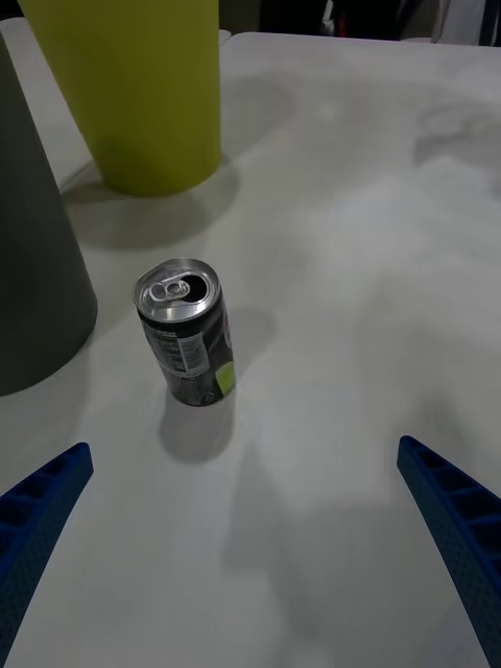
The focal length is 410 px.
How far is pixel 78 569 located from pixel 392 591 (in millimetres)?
187

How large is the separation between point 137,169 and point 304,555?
415 millimetres

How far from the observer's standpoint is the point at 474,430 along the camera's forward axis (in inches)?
11.35

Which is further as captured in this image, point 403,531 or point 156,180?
point 156,180

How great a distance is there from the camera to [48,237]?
28.8 centimetres

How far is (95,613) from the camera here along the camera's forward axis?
0.234 meters

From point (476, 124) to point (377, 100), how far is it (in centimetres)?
14.6

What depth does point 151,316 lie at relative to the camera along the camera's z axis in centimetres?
23.4

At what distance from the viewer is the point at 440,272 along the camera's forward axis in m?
0.384

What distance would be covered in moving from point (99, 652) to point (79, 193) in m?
0.464

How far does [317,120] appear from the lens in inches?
22.80

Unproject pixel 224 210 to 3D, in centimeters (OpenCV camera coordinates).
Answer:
(-2.7, -14.2, 46.3)

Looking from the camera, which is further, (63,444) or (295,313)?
(295,313)

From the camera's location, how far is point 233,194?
480mm

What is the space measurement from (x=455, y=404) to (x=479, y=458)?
0.042 metres

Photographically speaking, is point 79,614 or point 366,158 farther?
point 366,158

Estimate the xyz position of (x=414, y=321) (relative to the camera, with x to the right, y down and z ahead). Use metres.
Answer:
(0.142, -0.012, 0.350)

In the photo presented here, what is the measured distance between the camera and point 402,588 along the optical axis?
233 mm

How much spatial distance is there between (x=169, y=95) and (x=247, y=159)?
0.147m

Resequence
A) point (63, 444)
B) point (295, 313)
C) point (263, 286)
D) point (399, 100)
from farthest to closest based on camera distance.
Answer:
1. point (399, 100)
2. point (263, 286)
3. point (295, 313)
4. point (63, 444)

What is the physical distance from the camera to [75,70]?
0.377 metres

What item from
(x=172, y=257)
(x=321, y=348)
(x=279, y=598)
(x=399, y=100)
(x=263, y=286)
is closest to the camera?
(x=279, y=598)

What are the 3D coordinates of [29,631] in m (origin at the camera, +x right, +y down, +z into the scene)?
(-0.125, 0.168, 0.231)
